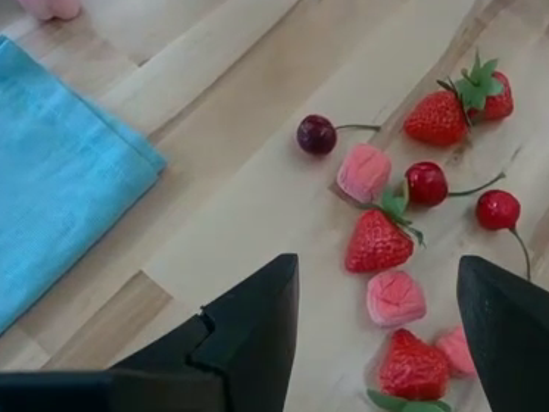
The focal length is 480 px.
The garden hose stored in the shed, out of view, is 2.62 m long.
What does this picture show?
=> It shows a gripper over a pale wooden surface with strawberries, cherries, pink pieces and a folded blue cloth.
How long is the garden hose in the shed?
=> The garden hose is 2.62 m long.
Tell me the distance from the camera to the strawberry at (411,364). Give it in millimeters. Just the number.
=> 214
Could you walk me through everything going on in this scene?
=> Strawberries, cherries with stems and some pink, rounded soft-looking pieces are scattered over a light wooden surface. A folded blue cloth lies on the left, and part of another pink object shows at the top left corner. Two dark gripper fingers reach in from the bottom and right edges.
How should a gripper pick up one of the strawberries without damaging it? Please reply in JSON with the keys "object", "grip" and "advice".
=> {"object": "strawberry", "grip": "gentle", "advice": "Close the fingers slowly around the sides of the red body, avoid pulling on the green leaves, and use only enough force to lift it."}
